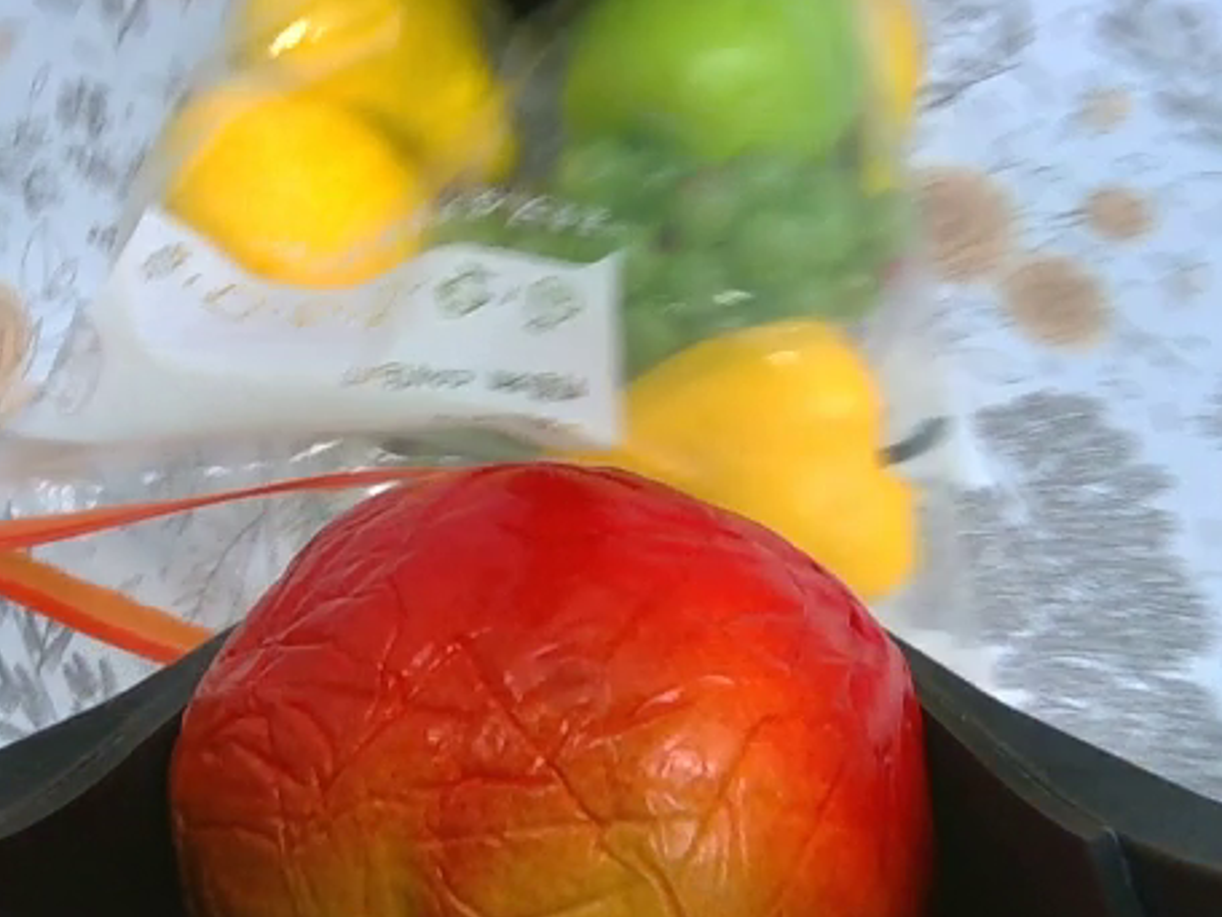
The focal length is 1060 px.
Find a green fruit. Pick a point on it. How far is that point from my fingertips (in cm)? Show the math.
Where the fingertips would meet: pixel (559, 646), depth ≈ 14.9 cm
Green fruit: pixel (719, 44), depth ≈ 26.6 cm
Ahead = object depth − fingertip depth = 26.6 − 14.9 = 11.7 cm
Right of the fingertips ≈ 4.0 cm
Down from the fingertips ≈ -13.7 cm
Straight-line distance = √(ahead² + right² + down²) = √(11.7² + 4.0² + (-13.7)²) = 18.5 cm
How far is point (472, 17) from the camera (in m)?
0.280
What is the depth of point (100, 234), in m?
0.326
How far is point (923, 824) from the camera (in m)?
0.099
